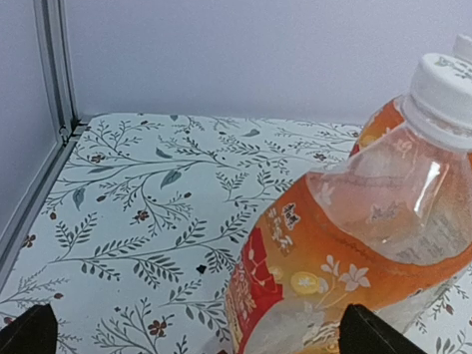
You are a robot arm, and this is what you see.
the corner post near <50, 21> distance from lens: 38.9 centimeters
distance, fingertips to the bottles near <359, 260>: 5.8 centimeters
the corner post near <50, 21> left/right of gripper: left
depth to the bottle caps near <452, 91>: 7.6 centimeters
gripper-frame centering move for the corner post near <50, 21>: 19.1 centimeters to the left, then 7.7 centimeters up
